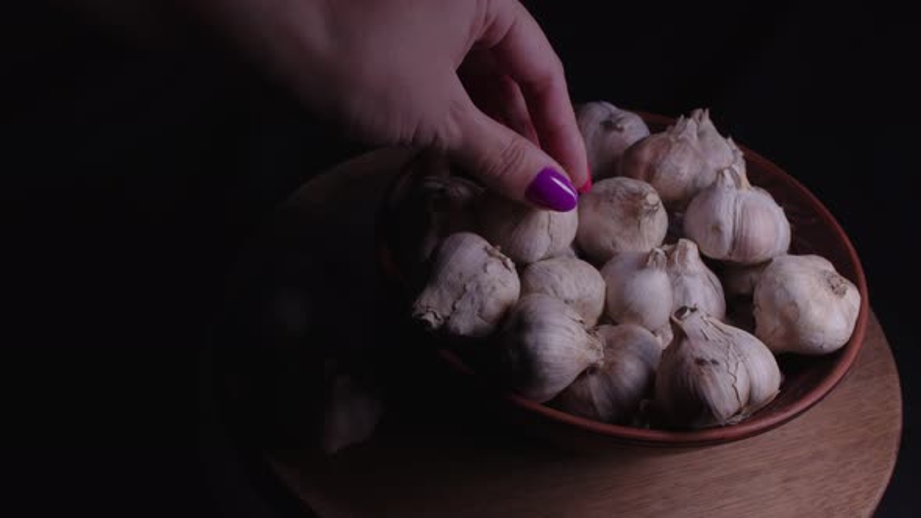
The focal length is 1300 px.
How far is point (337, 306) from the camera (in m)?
0.656
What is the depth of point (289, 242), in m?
0.680
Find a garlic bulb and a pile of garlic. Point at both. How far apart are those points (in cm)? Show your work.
Garlic bulb: at (712, 373), depth ≈ 51.2 cm
Pile of garlic: at (629, 280), depth ≈ 55.5 cm
Difference across the image ≈ 4.5 cm
Depth difference = 55.5 - 51.2 = 4.3 cm
Straight-line distance = sqrt(difference across the image^2 + depth difference^2) = sqrt(4.5^2 + 4.3^2) = 6.2 cm
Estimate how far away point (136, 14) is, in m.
0.541
